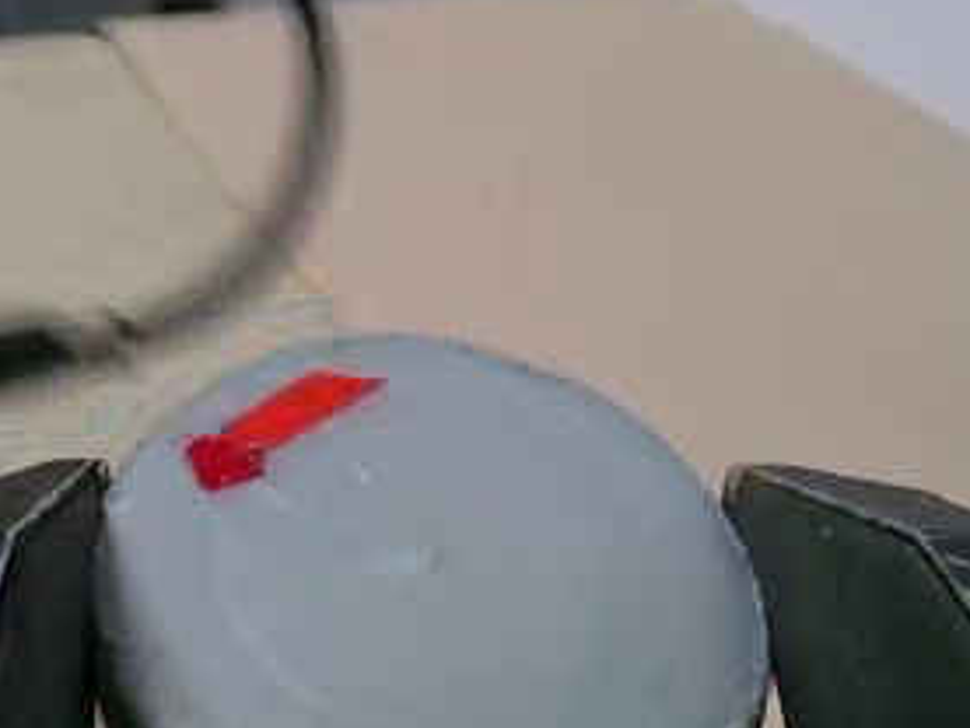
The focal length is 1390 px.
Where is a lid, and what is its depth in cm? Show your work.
Location: (428, 635)
Edge pixels: (103, 645), (765, 645)
Size in the image = 765 - 103 = 662 px
True size ≈ 4.3 cm
Distance from the camera = focal length · true size / size in the image = 1390 · 4.3 / 662 = 9.0 cm
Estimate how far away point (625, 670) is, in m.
0.086
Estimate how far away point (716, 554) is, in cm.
9.6
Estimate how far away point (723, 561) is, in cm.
9.5
